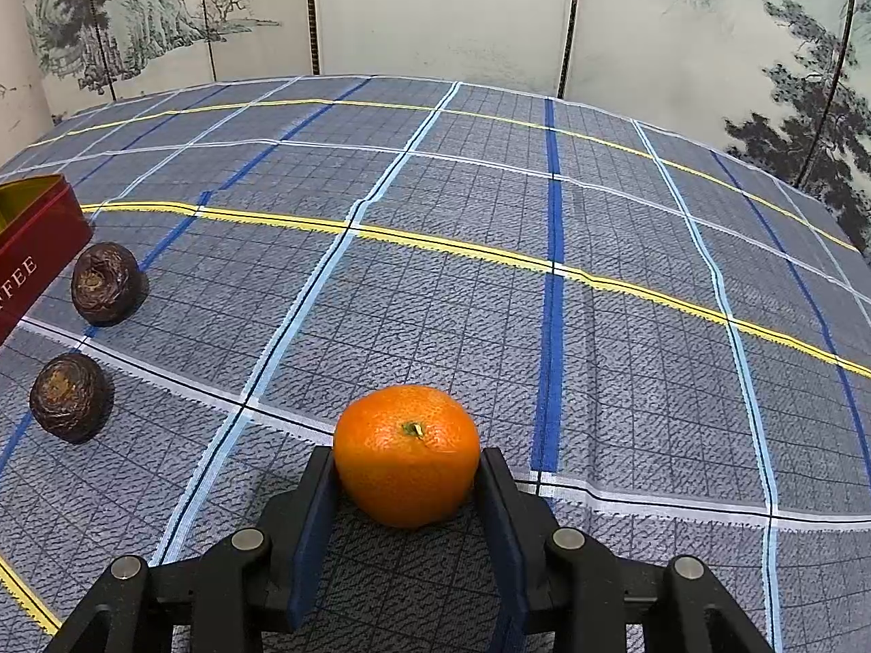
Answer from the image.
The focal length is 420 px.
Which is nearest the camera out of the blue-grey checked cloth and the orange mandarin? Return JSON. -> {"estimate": "orange mandarin"}
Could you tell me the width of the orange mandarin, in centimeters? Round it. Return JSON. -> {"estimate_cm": 4}
